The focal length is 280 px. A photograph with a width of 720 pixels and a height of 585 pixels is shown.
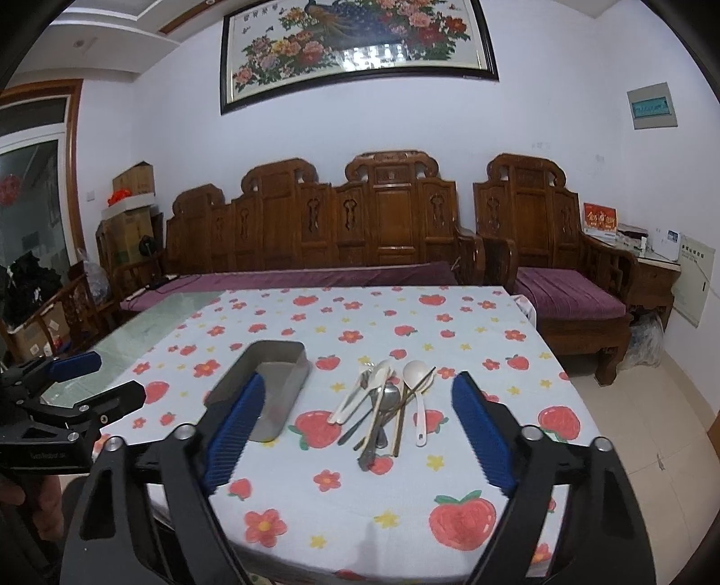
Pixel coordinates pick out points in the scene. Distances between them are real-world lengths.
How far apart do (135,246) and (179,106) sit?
1175mm

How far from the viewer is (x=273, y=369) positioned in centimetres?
53.0

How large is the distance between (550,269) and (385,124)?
123.5cm

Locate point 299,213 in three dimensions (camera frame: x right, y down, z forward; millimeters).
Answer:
(-350, -532, 1565)

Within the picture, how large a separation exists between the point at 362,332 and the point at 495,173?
4.188 feet

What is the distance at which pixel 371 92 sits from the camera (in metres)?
1.269

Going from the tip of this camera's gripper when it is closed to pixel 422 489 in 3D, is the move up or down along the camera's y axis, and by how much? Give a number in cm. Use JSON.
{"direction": "down", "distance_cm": 19.1}

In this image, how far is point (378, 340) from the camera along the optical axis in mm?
611

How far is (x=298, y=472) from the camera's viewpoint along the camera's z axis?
31.3 cm

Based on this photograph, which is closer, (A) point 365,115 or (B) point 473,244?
(B) point 473,244

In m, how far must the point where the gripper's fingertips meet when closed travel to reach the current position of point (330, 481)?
0.258

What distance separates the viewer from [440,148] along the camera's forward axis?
1.334 metres

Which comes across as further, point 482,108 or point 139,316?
point 482,108

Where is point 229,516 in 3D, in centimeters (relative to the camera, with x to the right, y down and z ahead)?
(-15.9, 26.4, 24.0)

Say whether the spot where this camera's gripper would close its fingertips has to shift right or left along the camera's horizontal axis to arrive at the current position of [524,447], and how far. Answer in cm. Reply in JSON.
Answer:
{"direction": "right", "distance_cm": 5.1}

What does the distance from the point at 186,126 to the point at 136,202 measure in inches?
27.50

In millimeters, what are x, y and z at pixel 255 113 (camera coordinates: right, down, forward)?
(-677, -1251, 1416)

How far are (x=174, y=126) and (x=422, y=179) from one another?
1.974 metres

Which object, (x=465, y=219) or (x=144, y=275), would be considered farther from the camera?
(x=144, y=275)

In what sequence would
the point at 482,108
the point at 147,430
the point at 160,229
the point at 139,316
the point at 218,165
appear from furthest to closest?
the point at 160,229, the point at 218,165, the point at 482,108, the point at 139,316, the point at 147,430

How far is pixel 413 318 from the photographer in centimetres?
69.3

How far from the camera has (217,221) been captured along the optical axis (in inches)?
66.19

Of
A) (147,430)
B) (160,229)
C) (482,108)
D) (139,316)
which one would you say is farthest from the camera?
(160,229)

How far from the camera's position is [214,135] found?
151.0cm

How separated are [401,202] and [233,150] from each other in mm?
1196

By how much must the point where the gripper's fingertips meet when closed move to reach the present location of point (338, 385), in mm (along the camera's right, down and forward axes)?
(-37, 110, 352)

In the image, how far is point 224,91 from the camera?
1.346m
